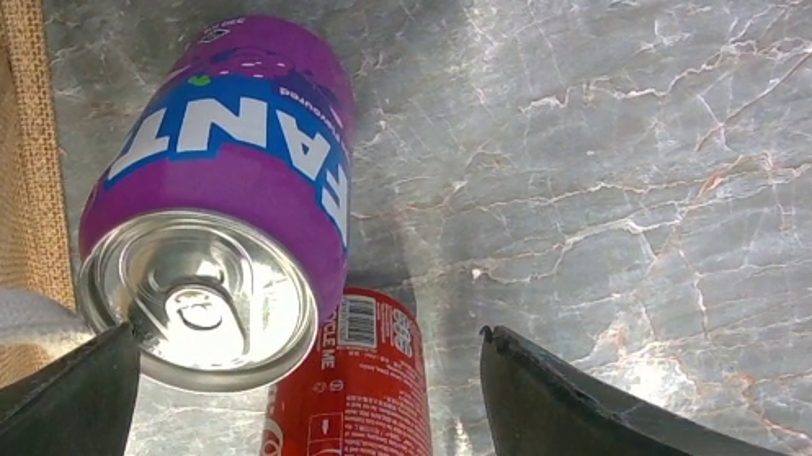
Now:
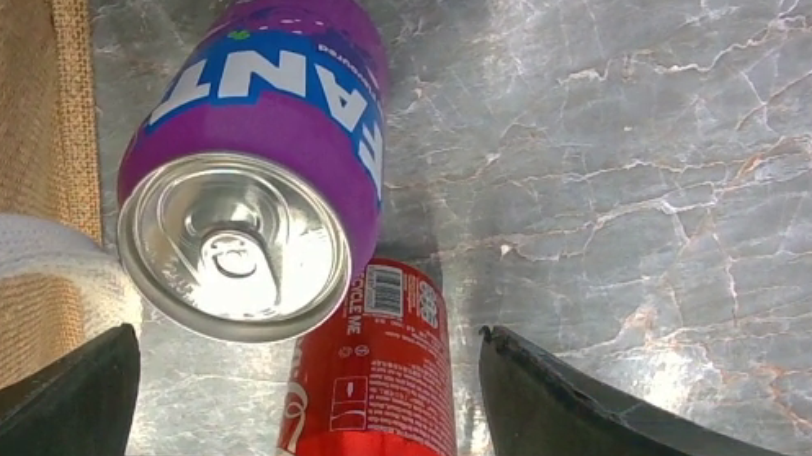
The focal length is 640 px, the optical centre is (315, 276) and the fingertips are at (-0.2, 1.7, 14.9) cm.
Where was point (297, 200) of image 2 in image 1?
[260, 253]
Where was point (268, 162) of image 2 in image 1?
[229, 218]
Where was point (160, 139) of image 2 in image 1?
[120, 196]
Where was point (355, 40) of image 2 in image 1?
[317, 79]
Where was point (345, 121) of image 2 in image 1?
[307, 170]
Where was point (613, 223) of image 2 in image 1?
[581, 243]
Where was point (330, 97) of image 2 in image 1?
[292, 145]
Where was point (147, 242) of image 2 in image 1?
[111, 297]
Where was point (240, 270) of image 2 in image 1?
[206, 323]
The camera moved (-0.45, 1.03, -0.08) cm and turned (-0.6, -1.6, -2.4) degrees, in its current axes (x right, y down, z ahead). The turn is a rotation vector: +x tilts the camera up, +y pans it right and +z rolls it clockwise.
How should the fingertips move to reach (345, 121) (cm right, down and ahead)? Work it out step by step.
Same point in image 1: (307, 170)
Lens distortion: small
With the camera's turn undone = (307, 170) rotated by (0.6, 1.6, 2.4) degrees = (329, 163)
Parallax in y = 163 − 121 = 42 px
Pixels from centre = 163 − 276 = -113 px
Depth = (focal length × move down − pixels from centre × move ahead) / parallax = (640 × 1.03 − (-113) × (-0.08)) / 42 = (659.2 − 9.04) / 42 = 650.16 / 42 = 15.5 cm
Right of the camera = (x − centre x) × depth / focal length = (345 − 315) × 15.5 / 640 = 0.7 cm
Down from the camera = (y − centre y) × depth / focal length = (121 − 276) × 15.5 / 640 = -3.8 cm
Offset = (right, down, depth) − fingertips = (0.7, -3.8, 15.5) − (-0.2, 1.7, 14.9) = (0.9, -5.5, 0.6) cm
Between the fingers? no
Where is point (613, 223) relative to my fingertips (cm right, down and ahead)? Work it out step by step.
Same point in image 1: (581, 243)
Lens distortion: small
With the camera's turn undone = (581, 243) rotated by (0.6, 1.6, 2.4) degrees = (604, 248)
Parallax in y = 248 − 223 = 25 px
Pixels from centre = 248 − 276 = -28 px
Depth = (focal length × move down − pixels from centre × move ahead) / parallax = (640 × 1.03 − (-28) × (-0.08)) / 25 = (659.2 − 2.24) / 25 = 656.96 / 25 = 26.3 cm
Right of the camera ≈ 12.4 cm
Down from the camera ≈ -2.2 cm
Offset = (right, down, depth) − fingertips = (12.4, -2.2, 26.3) − (-0.2, 1.7, 14.9) = (12.6, -3.9, 11.4) cm
Between the fingers? no
